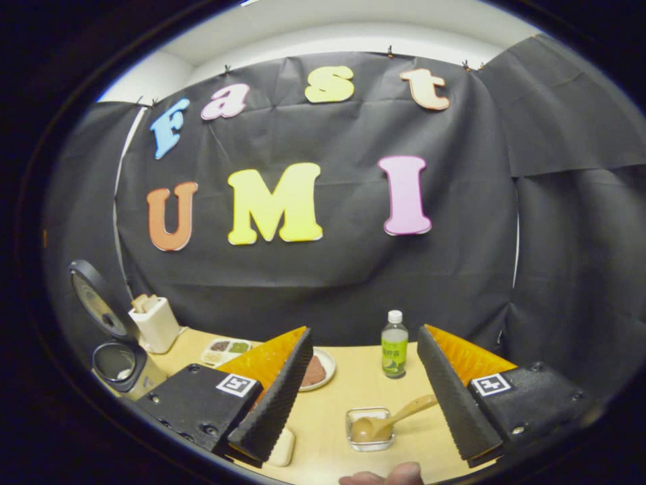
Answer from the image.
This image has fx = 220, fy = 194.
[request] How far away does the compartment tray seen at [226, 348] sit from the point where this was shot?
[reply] 599 mm
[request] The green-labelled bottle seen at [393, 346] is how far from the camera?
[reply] 414 mm
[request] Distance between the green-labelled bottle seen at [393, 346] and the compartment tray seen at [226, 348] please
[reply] 548 mm
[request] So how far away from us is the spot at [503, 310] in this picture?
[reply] 638 mm
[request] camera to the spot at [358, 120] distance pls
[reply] 702 mm
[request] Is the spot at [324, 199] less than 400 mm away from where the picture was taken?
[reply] no
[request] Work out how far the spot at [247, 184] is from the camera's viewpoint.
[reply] 771 mm
